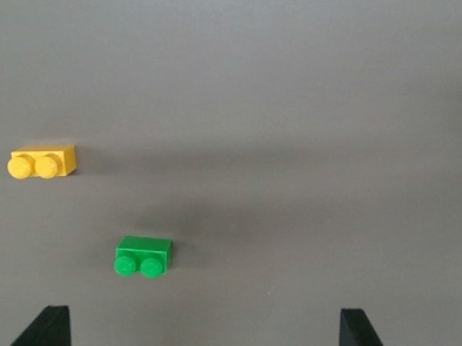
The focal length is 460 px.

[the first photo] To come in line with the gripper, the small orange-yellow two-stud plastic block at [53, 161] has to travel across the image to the right.
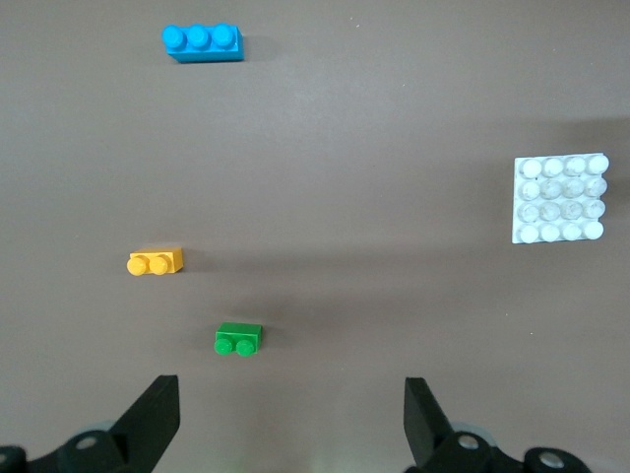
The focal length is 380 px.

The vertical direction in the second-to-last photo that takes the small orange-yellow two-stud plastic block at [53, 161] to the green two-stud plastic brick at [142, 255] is down.
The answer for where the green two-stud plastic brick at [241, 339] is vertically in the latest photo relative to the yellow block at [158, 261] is down.
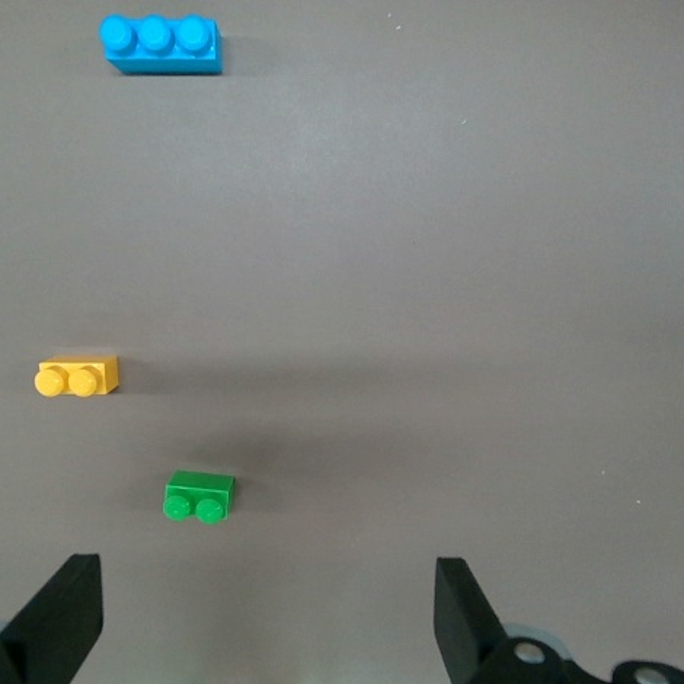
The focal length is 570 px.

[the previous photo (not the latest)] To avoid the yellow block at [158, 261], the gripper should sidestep right.
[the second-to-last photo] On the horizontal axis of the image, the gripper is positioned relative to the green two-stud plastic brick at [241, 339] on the right.
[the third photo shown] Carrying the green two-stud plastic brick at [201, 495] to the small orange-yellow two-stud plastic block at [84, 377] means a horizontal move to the left in the frame.
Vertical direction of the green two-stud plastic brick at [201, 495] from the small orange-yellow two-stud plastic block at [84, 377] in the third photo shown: down
